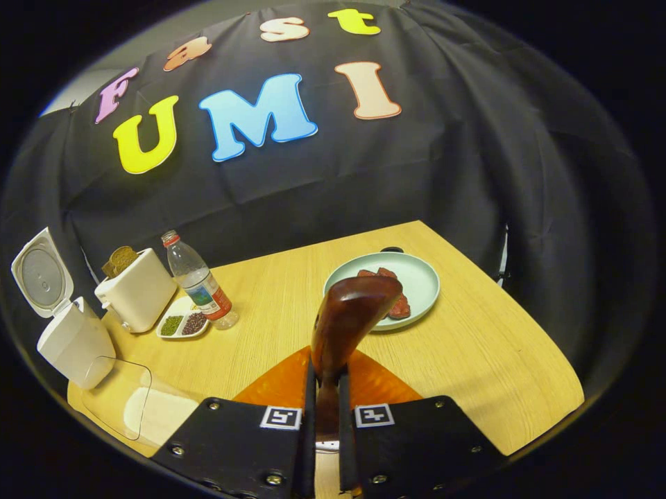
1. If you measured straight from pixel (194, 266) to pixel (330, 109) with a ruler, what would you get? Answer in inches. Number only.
24.3
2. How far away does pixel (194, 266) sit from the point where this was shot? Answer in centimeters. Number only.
32.0
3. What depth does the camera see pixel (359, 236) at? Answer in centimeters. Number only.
59.9
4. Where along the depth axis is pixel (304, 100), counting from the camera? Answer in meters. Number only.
0.539
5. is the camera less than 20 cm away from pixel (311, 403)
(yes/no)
Yes.
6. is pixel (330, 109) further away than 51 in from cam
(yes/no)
No.
